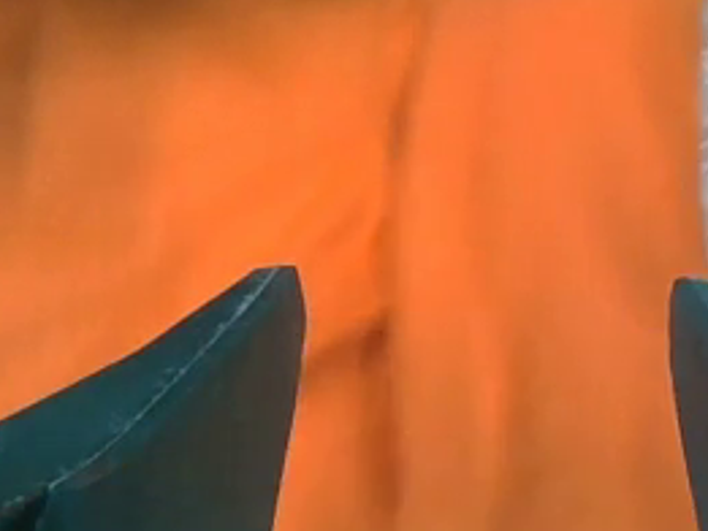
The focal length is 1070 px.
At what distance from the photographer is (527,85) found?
24.9cm

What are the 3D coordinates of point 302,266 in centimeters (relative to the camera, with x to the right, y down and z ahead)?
(-1.2, 0.0, 27.3)

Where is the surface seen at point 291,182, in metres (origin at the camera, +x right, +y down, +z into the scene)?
(-0.015, -0.021, 0.272)

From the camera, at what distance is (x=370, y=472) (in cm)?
27.7

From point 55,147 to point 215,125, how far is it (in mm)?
40

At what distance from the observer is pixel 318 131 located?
0.270 metres

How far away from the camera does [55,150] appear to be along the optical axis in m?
0.274

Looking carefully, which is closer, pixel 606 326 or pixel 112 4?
pixel 606 326

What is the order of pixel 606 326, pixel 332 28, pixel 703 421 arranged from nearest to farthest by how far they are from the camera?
pixel 703 421
pixel 606 326
pixel 332 28

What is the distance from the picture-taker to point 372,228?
271 mm

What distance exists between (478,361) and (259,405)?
125 mm

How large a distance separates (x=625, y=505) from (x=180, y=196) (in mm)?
131

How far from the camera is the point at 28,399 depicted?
0.901 feet

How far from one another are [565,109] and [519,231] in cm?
3.1

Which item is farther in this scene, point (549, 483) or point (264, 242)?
point (264, 242)

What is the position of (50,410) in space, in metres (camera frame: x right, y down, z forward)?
(-0.027, 0.013, 0.100)

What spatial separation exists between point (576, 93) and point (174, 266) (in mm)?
108

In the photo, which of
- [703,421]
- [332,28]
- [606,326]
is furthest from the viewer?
[332,28]

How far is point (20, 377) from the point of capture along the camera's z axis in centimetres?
27.5

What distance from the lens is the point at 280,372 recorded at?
14.4 centimetres

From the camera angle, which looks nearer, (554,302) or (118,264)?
(554,302)

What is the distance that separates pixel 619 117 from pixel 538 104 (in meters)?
0.020

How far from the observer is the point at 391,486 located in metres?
0.277
